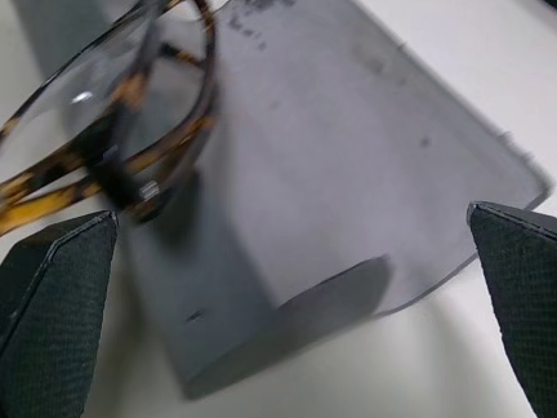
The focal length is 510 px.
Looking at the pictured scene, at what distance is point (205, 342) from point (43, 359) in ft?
0.144

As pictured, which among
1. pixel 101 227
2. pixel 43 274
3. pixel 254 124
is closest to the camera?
pixel 43 274

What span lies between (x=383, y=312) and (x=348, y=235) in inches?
1.03

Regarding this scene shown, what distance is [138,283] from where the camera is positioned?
0.387 ft

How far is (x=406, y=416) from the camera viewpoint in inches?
4.68

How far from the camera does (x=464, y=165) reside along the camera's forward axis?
0.165 m

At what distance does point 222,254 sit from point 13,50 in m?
0.104

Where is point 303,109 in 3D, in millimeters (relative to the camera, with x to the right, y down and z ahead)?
(9, -37, 188)

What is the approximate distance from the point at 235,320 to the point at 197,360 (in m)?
0.011

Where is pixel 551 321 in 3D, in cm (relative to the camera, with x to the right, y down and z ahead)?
(4.1, 1.7, 7.9)

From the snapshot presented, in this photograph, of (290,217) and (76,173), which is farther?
(290,217)

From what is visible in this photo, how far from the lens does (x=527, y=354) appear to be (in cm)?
8.5

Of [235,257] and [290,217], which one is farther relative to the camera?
[290,217]

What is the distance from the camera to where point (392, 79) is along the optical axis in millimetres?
175

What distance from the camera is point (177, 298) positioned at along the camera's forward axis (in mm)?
111

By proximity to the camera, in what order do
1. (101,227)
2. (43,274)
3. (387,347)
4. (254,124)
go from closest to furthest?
(43,274) → (101,227) → (387,347) → (254,124)

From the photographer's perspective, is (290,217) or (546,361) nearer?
(546,361)

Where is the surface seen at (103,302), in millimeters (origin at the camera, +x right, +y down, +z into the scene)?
(-31, 17, 90)

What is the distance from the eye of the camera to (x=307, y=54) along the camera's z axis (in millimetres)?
190

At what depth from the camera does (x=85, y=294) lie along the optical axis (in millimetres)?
81

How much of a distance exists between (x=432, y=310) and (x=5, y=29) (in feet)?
0.527

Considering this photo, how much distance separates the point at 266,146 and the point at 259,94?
3.0cm

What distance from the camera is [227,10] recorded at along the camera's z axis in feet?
0.699
